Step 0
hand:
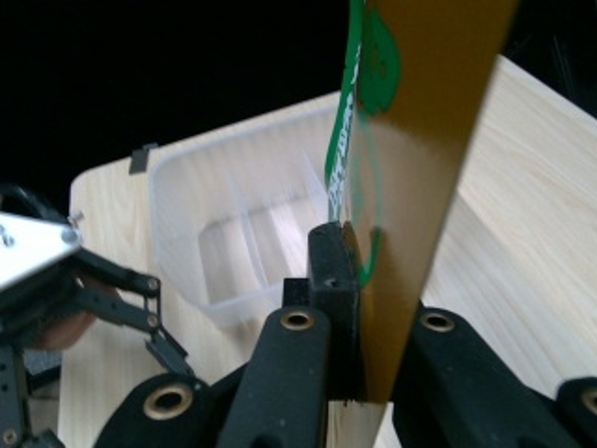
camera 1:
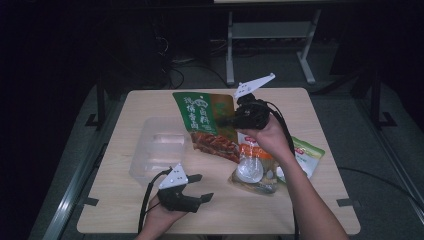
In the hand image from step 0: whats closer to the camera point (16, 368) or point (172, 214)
Point (16, 368)
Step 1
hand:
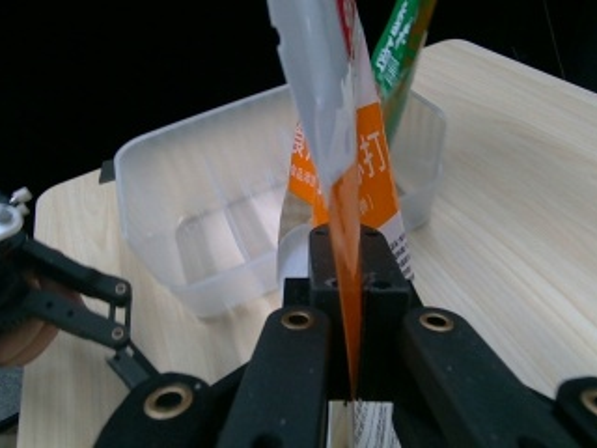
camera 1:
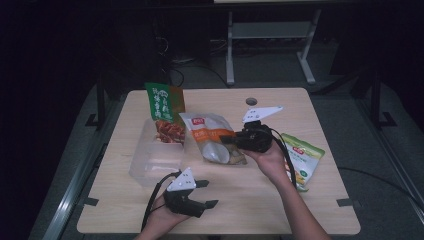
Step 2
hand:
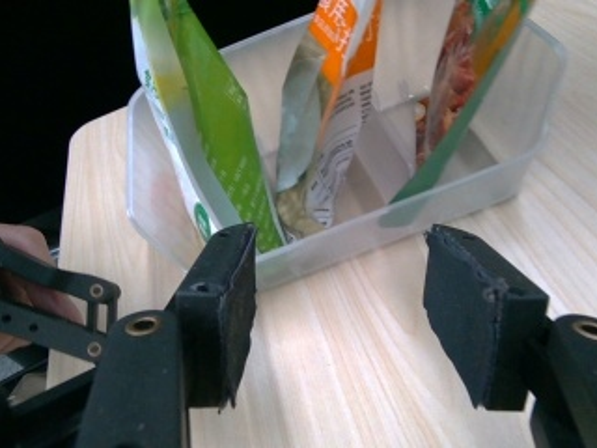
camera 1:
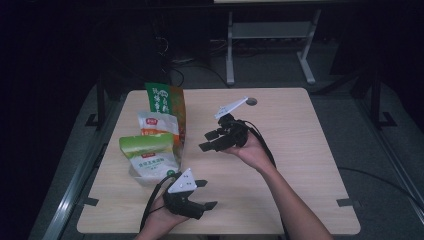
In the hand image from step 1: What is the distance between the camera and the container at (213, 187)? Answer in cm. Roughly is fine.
Around 39 centimeters
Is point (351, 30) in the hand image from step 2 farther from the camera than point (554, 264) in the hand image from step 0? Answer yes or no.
No
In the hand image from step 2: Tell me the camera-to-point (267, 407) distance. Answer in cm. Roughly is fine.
Around 23 centimeters
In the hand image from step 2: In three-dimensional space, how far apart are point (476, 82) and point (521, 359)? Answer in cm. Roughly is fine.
Around 15 centimeters
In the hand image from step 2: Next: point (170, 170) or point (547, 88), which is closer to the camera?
Point (547, 88)
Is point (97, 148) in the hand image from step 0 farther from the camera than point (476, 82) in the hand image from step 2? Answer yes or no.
Yes
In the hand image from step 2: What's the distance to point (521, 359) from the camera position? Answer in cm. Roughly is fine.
Around 7 centimeters
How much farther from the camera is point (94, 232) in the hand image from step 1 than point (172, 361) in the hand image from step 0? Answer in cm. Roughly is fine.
18 centimeters
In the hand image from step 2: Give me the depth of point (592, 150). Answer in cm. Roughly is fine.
Around 27 centimeters
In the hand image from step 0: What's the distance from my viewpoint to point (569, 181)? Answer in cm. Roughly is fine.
Around 41 centimeters
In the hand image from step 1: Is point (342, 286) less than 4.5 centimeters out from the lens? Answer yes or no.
No
